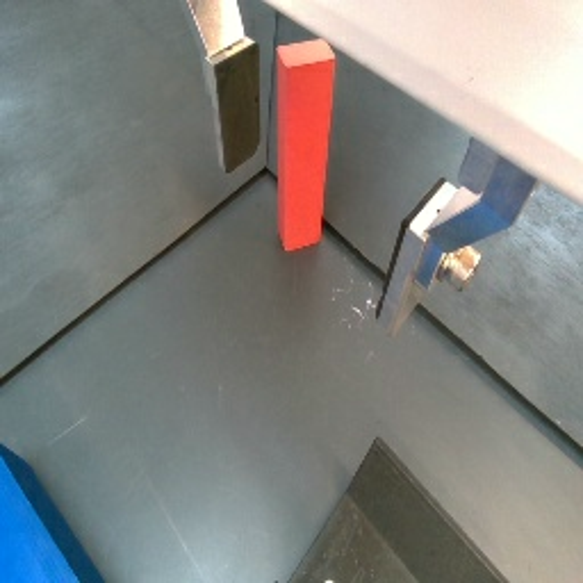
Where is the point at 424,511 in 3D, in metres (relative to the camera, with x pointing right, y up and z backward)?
(0.092, -0.107, -0.232)

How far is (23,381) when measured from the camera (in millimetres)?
307

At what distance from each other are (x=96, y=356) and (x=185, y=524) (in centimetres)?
14.3

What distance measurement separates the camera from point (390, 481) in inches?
9.57

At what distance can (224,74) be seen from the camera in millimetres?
147

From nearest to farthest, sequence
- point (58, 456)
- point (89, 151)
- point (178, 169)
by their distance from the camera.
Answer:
point (58, 456) → point (89, 151) → point (178, 169)

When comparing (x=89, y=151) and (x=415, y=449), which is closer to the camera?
(x=415, y=449)

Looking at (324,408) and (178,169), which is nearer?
(324,408)

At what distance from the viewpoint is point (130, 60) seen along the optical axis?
1.136 feet

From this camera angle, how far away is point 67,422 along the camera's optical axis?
29.1cm

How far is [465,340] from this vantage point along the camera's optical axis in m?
0.316

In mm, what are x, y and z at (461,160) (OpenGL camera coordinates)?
(160, 91, -322)

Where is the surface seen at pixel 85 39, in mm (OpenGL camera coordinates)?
(-184, 176, -325)

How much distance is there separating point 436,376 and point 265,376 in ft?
0.492

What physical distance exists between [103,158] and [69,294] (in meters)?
0.101

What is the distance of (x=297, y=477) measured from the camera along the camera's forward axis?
0.894 feet

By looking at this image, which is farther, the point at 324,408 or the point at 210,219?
the point at 210,219

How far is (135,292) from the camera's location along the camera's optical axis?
13.88 inches

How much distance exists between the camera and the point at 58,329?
321 mm

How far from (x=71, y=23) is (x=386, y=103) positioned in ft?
0.983

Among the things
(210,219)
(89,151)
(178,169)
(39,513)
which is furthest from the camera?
(210,219)

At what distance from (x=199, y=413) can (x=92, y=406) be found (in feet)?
0.298

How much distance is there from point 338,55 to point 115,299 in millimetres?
302
